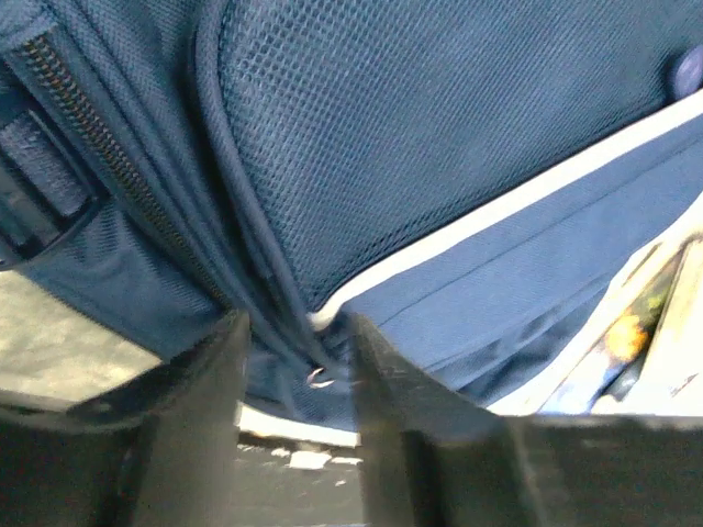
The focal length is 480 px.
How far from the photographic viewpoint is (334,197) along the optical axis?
0.130 m

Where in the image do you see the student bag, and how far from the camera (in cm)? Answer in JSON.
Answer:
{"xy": [426, 132], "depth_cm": 13.6}

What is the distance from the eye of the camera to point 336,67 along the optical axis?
4.34 inches

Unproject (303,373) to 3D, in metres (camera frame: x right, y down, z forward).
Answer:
(-0.018, 0.041, 0.173)

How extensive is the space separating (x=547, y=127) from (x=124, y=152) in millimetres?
132

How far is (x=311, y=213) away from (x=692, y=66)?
0.510ft

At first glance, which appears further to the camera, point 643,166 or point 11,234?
point 643,166

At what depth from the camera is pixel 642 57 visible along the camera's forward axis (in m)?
0.170

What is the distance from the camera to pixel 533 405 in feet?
1.400

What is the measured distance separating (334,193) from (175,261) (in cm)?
5.0

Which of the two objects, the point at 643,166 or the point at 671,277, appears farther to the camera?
the point at 671,277

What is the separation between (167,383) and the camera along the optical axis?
0.085m

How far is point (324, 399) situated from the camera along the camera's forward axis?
192 millimetres

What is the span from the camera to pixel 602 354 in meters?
0.454

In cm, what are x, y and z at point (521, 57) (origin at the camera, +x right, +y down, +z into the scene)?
(4.9, -6.0, 14.1)

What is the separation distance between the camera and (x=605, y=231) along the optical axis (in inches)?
8.36

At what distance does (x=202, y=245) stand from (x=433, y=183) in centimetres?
7.1

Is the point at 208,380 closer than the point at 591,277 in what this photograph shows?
Yes
